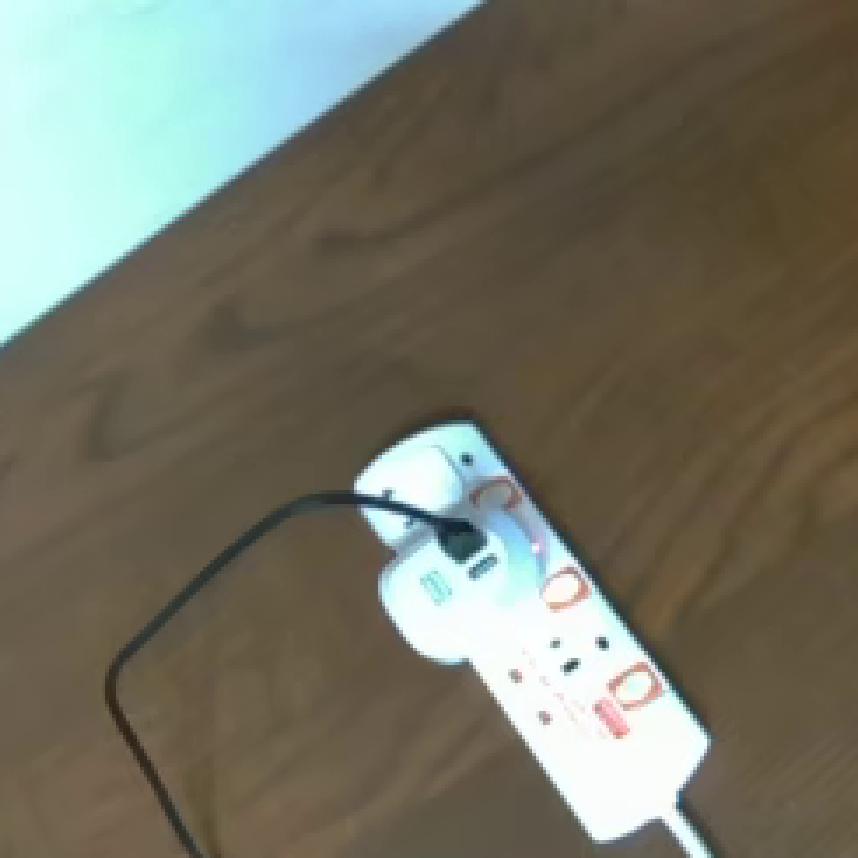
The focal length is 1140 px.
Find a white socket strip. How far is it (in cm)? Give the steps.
Position in the image: (572, 674)
Endpoints: (476, 668), (596, 583)
Span in pixels = √((596 - 476)² + (668 - 583)²) = 147 px
Actual span ≈ 6.6 cm
Depth = focal length · actual span / span in pixels = 1140 · 6.6 / 147 = 51.2 cm
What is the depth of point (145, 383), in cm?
62.4
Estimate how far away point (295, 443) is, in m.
0.592
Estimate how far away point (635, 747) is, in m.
0.484
